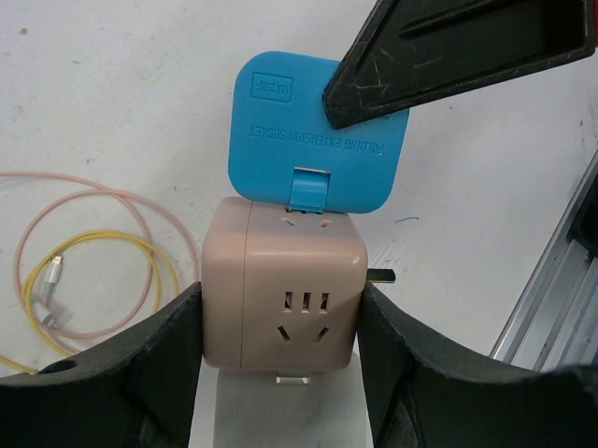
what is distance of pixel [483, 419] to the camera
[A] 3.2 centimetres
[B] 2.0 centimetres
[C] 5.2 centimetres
[C]
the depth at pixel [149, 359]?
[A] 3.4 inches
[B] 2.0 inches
[A]
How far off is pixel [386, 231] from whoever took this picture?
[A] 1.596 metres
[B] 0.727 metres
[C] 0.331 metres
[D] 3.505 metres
[C]
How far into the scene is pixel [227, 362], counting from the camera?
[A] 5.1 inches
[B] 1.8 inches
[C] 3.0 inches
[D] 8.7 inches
[A]
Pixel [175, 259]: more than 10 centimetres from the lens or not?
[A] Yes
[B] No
[A]
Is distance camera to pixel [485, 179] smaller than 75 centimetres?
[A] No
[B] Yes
[B]
